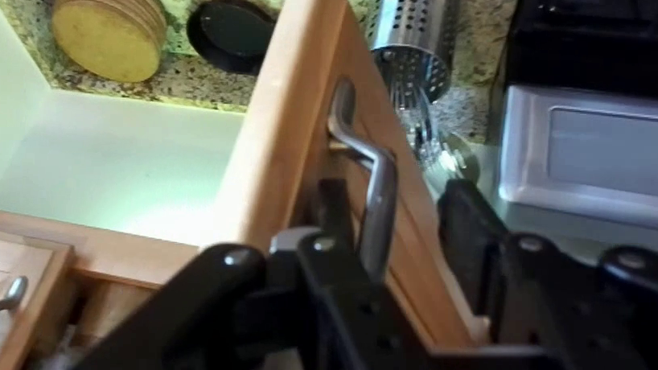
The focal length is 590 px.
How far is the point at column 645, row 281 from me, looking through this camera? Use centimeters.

12.0 centimeters

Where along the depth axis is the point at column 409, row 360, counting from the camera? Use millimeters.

85 millimeters

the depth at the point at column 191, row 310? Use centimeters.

10.8 centimeters

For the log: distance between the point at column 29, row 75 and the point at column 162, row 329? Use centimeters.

103.1 centimeters

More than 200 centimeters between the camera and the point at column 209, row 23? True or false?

False

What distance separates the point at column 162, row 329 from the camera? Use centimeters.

9.9 centimeters

